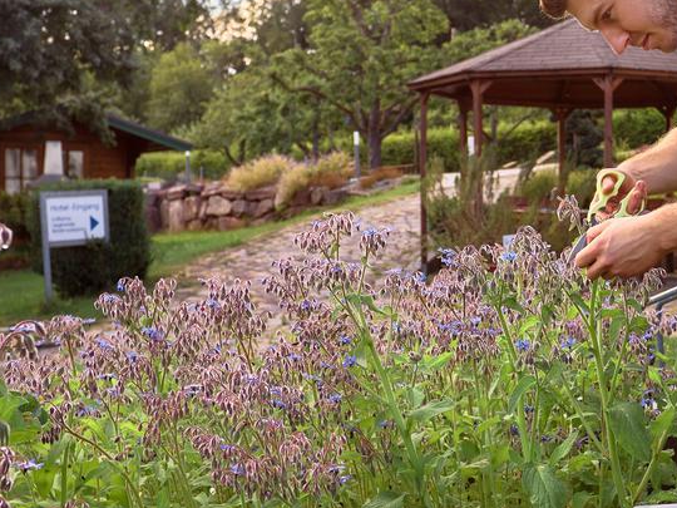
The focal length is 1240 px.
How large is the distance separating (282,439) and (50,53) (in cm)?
2355

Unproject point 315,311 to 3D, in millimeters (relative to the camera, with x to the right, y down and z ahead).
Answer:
(-51, 132, 2855)

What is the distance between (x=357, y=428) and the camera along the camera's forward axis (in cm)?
268

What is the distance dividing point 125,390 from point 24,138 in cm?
2889

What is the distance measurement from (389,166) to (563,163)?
1891cm

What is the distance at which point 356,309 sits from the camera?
2.71m

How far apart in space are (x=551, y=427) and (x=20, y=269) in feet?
76.1

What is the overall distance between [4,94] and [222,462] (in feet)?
79.9

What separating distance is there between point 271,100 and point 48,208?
21.5 metres

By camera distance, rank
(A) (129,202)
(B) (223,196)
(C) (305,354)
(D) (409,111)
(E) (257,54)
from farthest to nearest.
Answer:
(E) (257,54) > (D) (409,111) > (B) (223,196) > (A) (129,202) > (C) (305,354)

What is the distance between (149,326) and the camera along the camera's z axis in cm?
293

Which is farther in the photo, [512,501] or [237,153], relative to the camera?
[237,153]

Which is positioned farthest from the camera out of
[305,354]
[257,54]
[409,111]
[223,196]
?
[257,54]

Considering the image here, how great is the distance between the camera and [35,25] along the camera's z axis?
2432 centimetres

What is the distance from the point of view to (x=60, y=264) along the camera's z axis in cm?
1756

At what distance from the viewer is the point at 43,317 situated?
15.5 m

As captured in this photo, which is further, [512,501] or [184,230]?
[184,230]

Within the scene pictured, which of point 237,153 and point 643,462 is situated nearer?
point 643,462

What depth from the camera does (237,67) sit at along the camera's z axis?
5753 centimetres

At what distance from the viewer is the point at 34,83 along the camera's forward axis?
2535 cm

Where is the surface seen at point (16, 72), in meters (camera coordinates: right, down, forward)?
(-6.01, -3.43, 24.53)

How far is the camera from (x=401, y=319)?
311 centimetres

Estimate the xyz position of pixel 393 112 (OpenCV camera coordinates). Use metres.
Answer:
(1.62, -4.17, 36.67)
